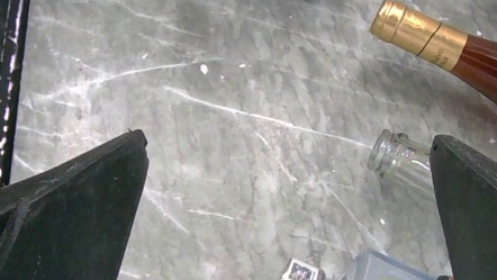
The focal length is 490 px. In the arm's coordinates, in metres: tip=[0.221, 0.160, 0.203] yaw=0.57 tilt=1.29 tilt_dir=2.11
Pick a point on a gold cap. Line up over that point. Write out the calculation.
Gold cap: pixel (409, 29)
Going straight down, the gripper lands at: (269, 231)
Offset right in the image ≈ 0.090 m
Offset up in the image ≈ 0.125 m
Image right, in the arm's axes = (cos(yaw), sin(yaw)) = (cos(0.57), sin(0.57)) = (0.842, 0.540)
Image up, in the arm's axes = (-sin(yaw), cos(yaw)) = (-0.540, 0.842)
Move = offset right × image right + offset up × image up = 0.090 × (0.842, 0.540) + 0.125 × (-0.540, 0.842) = (0.008, 0.154) m
Target = tip + move = (0.221, 0.160) + (0.008, 0.154) = (0.229, 0.314) m
Length of the move = √(0.008² + 0.154²) = 0.154 m
Already lined up (within 0.02 m)? 0.154 ≥ 0.02, so no
